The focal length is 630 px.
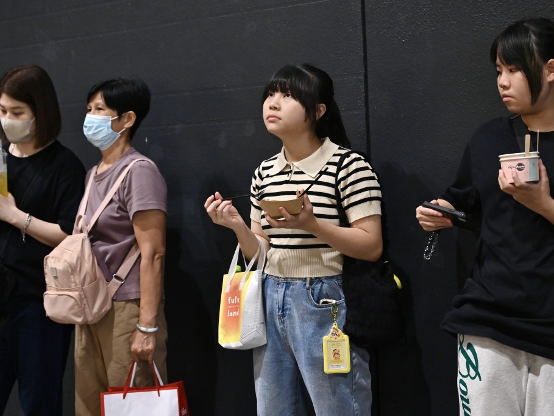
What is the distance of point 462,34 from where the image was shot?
8.02ft

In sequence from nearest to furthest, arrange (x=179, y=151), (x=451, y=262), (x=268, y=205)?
1. (x=268, y=205)
2. (x=451, y=262)
3. (x=179, y=151)

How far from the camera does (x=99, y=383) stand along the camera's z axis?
2594 millimetres

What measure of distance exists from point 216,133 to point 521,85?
144 cm

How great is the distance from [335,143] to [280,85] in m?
0.30

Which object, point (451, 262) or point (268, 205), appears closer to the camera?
point (268, 205)

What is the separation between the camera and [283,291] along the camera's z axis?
7.25 feet

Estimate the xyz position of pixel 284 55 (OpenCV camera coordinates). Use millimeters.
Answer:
(32, -669, 2760)

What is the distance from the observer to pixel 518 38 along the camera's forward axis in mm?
1913

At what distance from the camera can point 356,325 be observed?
212cm

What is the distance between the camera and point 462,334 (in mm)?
1949

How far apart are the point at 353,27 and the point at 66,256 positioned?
1.47m

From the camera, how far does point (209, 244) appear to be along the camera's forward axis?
2.94 m

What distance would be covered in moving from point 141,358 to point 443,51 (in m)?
1.70

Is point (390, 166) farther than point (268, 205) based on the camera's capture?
Yes

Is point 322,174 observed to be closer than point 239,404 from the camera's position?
Yes

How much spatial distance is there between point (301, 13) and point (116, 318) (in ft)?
4.92

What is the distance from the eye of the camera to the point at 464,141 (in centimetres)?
245

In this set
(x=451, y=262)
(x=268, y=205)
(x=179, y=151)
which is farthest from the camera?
(x=179, y=151)

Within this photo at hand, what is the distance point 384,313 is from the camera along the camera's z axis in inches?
84.7

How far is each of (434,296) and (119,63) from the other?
1894mm

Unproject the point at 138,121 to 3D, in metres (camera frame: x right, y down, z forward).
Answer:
(-0.60, -0.37, 2.74)

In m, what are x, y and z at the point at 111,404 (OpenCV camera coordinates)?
(-0.63, 0.75, 2.41)
